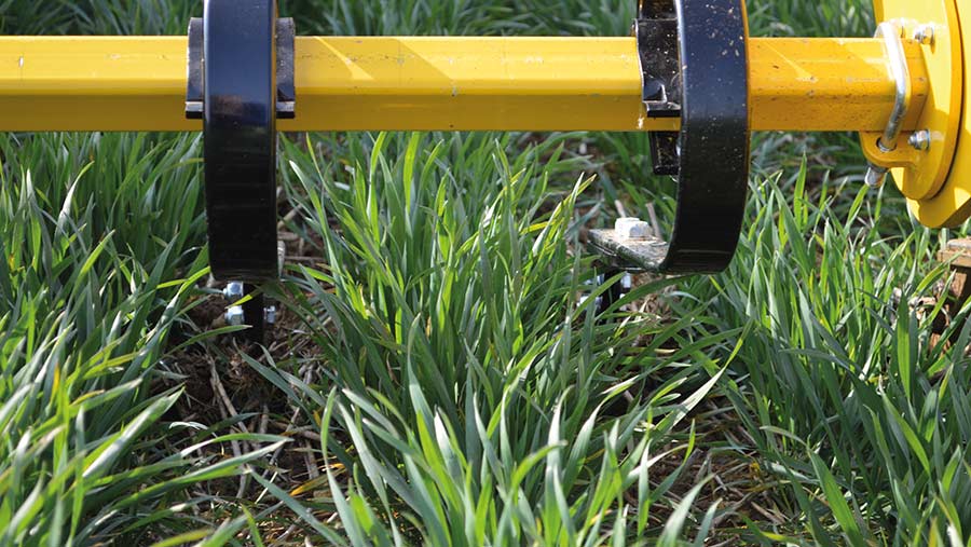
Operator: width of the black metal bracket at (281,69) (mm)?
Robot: 65 mm
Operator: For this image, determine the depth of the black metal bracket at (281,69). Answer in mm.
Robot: 1091 mm
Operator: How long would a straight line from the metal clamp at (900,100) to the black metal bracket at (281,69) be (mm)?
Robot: 404 mm
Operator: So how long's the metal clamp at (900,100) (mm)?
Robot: 108 mm
